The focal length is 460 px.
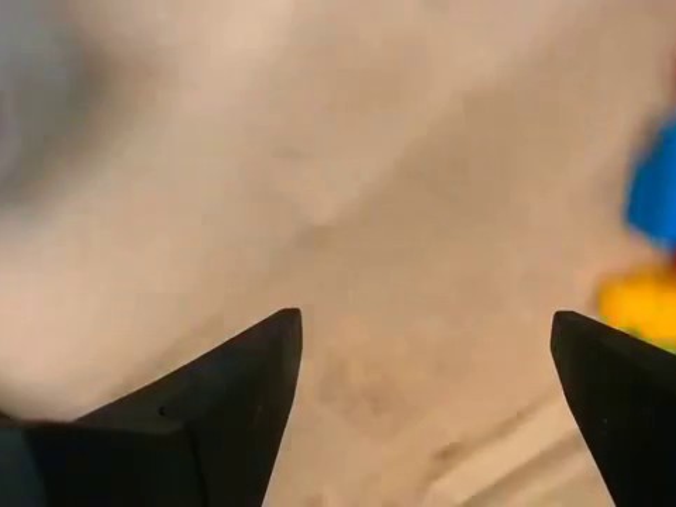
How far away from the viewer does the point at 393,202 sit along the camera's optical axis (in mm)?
230

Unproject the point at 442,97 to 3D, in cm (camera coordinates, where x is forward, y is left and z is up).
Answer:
(20.8, -4.9, 7.2)

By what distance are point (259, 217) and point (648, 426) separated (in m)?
0.19

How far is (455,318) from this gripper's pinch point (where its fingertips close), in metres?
0.16

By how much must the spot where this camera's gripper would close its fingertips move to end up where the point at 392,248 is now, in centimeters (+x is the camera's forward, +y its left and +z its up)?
(13.5, -0.8, 2.3)

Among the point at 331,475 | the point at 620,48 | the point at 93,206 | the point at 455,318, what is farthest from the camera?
the point at 331,475

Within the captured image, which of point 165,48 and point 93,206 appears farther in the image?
point 93,206

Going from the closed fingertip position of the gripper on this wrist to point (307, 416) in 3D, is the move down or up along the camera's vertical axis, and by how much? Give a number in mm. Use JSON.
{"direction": "down", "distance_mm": 84}

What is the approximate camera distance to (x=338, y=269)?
0.812 feet

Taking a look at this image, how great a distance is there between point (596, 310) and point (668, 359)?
0.22 m

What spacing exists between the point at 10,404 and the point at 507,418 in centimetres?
30.5

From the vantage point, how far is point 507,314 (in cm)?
26.3

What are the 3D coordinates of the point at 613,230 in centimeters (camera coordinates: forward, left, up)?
(23.9, -15.4, 1.3)

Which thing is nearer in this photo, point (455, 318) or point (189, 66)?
point (189, 66)

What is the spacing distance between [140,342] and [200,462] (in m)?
0.22

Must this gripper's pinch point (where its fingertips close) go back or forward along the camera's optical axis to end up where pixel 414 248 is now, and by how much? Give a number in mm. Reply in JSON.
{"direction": "forward", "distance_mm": 135}

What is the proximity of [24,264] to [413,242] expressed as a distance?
195 mm

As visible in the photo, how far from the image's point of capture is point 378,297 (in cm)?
25.6

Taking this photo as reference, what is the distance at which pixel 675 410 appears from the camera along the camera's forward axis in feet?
0.20

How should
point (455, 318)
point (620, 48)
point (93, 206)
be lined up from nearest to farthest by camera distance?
point (620, 48)
point (93, 206)
point (455, 318)

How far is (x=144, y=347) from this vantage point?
266 millimetres

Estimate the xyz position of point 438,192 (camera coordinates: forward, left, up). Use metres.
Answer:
(0.229, -0.052, 0.031)

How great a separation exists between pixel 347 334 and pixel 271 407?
181mm

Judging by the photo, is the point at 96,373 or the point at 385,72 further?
the point at 96,373

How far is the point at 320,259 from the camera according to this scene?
0.24 metres

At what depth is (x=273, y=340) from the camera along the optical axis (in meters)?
0.09

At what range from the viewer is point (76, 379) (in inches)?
10.77
